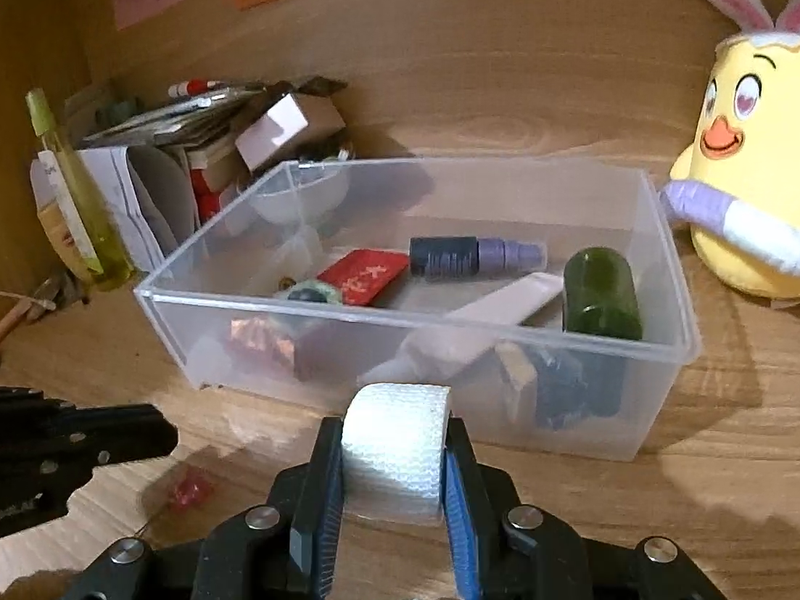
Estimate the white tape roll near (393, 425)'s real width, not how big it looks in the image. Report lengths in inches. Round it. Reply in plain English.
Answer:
The true width of the white tape roll near (393, 425) is 1 in.
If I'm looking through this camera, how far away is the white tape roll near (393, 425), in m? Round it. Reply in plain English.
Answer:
Measured from the camera, the white tape roll near (393, 425) is 0.11 m away.
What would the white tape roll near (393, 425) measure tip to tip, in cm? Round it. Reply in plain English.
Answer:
Based on the photo, the length of the white tape roll near (393, 425) is estimated at 4 cm.
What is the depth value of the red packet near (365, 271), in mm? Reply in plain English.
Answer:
The depth of the red packet near (365, 271) is 307 mm.
